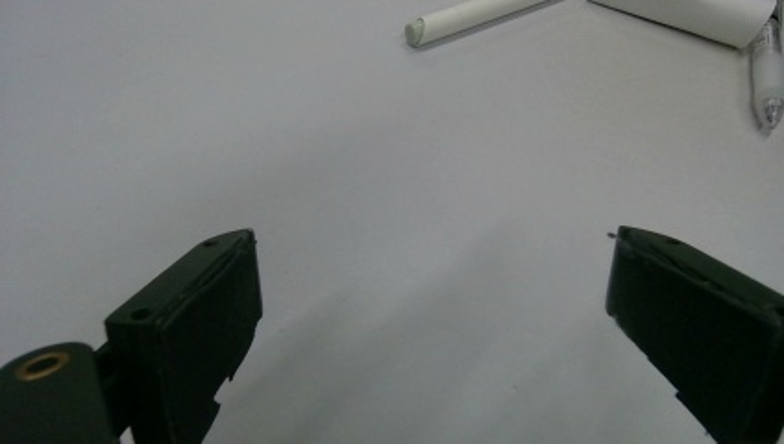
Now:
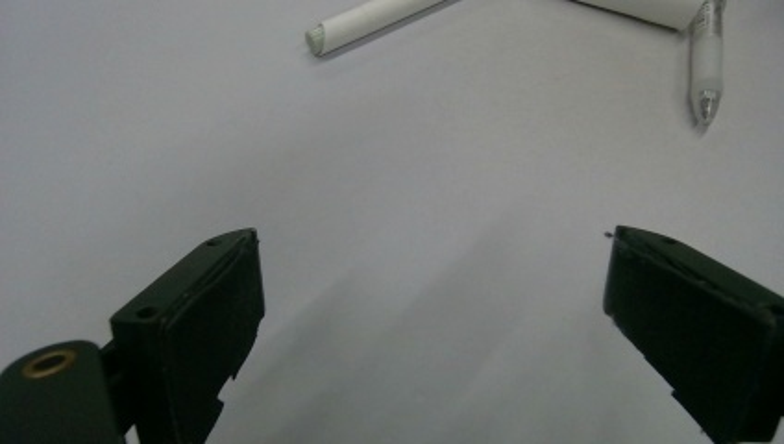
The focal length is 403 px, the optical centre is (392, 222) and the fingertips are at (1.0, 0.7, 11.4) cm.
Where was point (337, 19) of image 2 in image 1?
[435, 15]
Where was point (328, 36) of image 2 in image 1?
[427, 29]
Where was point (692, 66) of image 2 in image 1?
[753, 78]
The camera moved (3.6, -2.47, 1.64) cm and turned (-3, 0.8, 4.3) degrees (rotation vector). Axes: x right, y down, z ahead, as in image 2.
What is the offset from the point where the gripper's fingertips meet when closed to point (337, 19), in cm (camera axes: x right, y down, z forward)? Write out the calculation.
Same point in image 1: (435, 15)
Lens distortion: small
Corrected for the turn = (435, 15) rotated by (3, -0.8, -4.3) degrees = (414, -15)
Shift in x = 414 − 337 = 77 px
Pixels from centre = 414 − 392 = 22 px
Depth = (focal length × move right − pixels from centre × move ahead) / shift = (403 × 3.6 − 22 × 1.64) / 77 = (1450.8 − 36.08) / 77 = 1414.72 / 77 = 18.4 cm
Right of the camera = (x − centre x) × depth / focal length = (337 − 392) × 18.4 / 403 = -2.5 cm
Down from the camera = (y − centre y) × depth / focal length = (19 − 222) × 18.4 / 403 = -9.3 cm
Offset = (right, down, depth) − fingertips = (-2.5, -9.3, 18.4) − (1.0, 0.7, 11.4) = (-3.5, -10.0, 7.0) cm
Between the fingers? no
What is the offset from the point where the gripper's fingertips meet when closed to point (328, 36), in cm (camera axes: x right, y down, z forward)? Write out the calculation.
Same point in image 1: (427, 29)
Lens distortion: small
Corrected for the turn = (427, 29) rotated by (3, -0.8, -4.3) degrees = (406, 1)
Shift in x = 406 − 328 = 78 px
Pixels from centre = 406 − 392 = 14 px
Depth = (focal length × move right − pixels from centre × move ahead) / shift = (403 × 3.6 − 14 × 1.64) / 78 = (1450.8 − 22.96) / 78 = 1427.84 / 78 = 18.3 cm
Right of the camera = (x − centre x) × depth / focal length = (328 − 392) × 18.3 / 403 = -2.9 cm
Down from the camera = (y − centre y) × depth / focal length = (36 − 222) × 18.3 / 403 = -8.4 cm
Offset = (right, down, depth) − fingertips = (-2.9, -8.4, 18.3) − (1.0, 0.7, 11.4) = (-3.9, -9.1, 6.9) cm
Between the fingers? no
